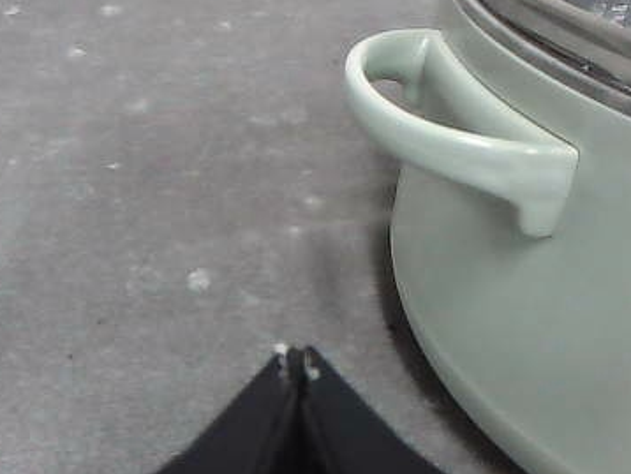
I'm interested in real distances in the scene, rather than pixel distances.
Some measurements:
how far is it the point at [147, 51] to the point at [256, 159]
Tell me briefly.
About 0.143 metres, straight-line.

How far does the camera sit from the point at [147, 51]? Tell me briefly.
Close to 0.495 metres.

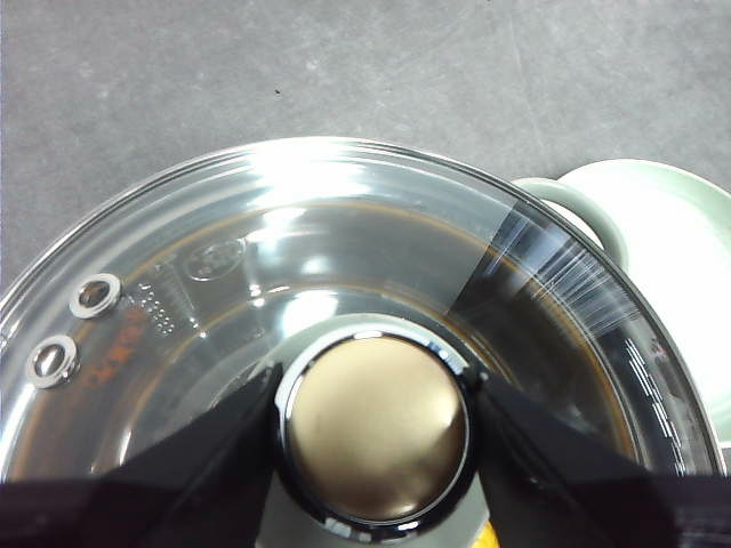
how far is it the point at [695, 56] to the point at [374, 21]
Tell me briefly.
About 0.301 metres, straight-line.

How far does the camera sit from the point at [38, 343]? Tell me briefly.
Close to 0.173 metres.

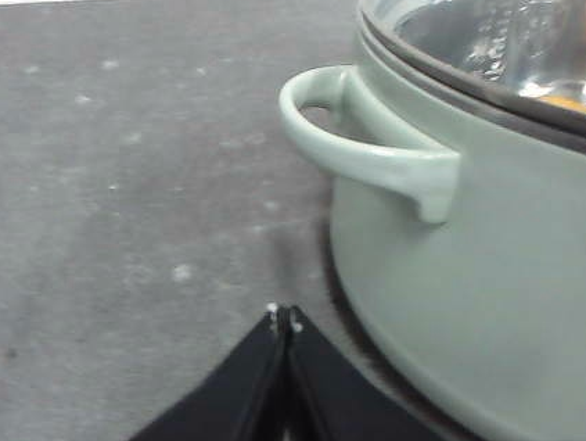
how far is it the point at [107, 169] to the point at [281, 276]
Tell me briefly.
About 0.154 metres, straight-line.

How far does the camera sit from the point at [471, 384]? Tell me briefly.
Close to 0.215 metres.

